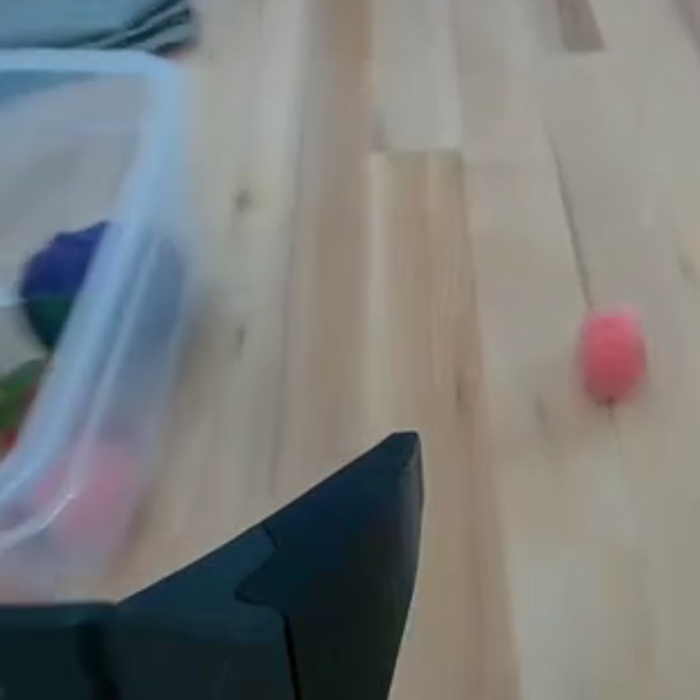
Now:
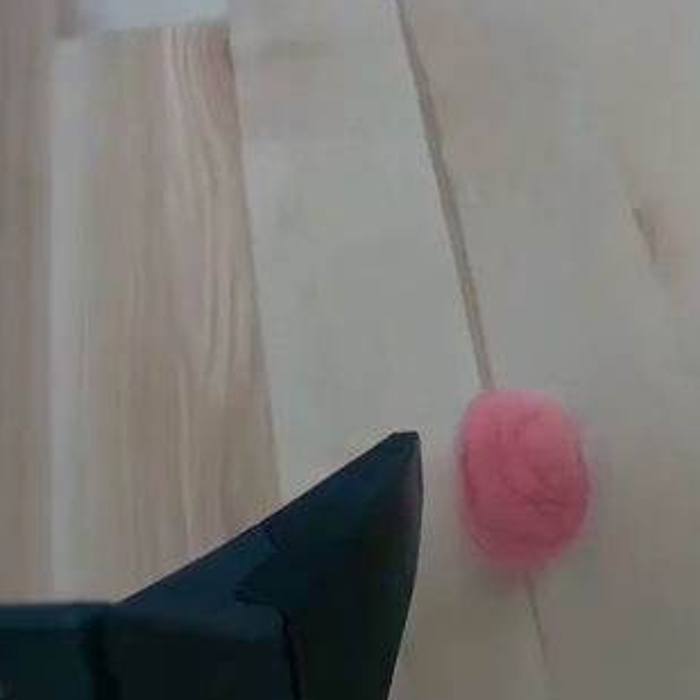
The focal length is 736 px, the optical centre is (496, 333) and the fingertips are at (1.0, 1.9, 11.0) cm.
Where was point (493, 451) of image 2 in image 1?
[596, 334]
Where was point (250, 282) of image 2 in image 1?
[470, 270]
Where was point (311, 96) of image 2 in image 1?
[504, 189]
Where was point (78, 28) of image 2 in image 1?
[383, 148]
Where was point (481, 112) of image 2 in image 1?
[595, 204]
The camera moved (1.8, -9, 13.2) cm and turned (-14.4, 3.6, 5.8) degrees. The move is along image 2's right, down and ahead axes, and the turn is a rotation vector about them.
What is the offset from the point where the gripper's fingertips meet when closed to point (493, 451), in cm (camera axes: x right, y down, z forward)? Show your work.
In image 1: (596, 334)
Lens distortion: small
Without the rotation = (596, 334) rotated by (14.4, -3.6, -5.8) degrees = (542, 138)
Disparity in y = 138 - 451 = -313 px
Pixels from centre = 138 - 333 = -195 px
Depth = (focal length * move down - pixels from centre * move ahead) / disparity = (736 * (-9) - (-195) * 13.2) / (-313) = (-6624 - (-2574)) / (-313) = -4050 / (-313) = 12.9 cm
Right of the camera = (x - centre x) * depth / focal length = (493 - 496) * 12.9 / 736 = -0.1 cm
Down from the camera = (y - centre y) * depth / focal length = (451 - 333) * 12.9 / 736 = 2.1 cm
From the fingertips = (right, down, depth) - fingertips = (-0.1, 2.1, 12.9) - (1.0, 1.9, 11.0) = (-1.1, 0.2, 1.9) cm
Between the fingers? no
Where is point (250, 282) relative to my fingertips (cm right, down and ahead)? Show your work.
In image 1: (470, 270)
Lens distortion: small
Without the rotation = (470, 270) rotated by (14.4, -3.6, -5.8) degrees = (404, 81)
Disparity in y = 81 - 282 = -201 px
Pixels from centre = 81 - 333 = -252 px
Depth = (focal length * move down - pixels from centre * move ahead) / disparity = (736 * (-9) - (-252) * 13.2) / (-201) = (-6624 - (-3326.4)) / (-201) = -3297.6 / (-201) = 16.4 cm
Right of the camera = (x - centre x) * depth / focal length = (250 - 496) * 16.4 / 736 = -5.5 cm
Down from the camera = (y - centre y) * depth / focal length = (282 - 333) * 16.4 / 736 = -1.1 cm
From the fingertips = (right, down, depth) - fingertips = (-5.5, -1.1, 16.4) - (1.0, 1.9, 11.0) = (-6.5, -3.0, 5.4) cm
Between the fingers? no
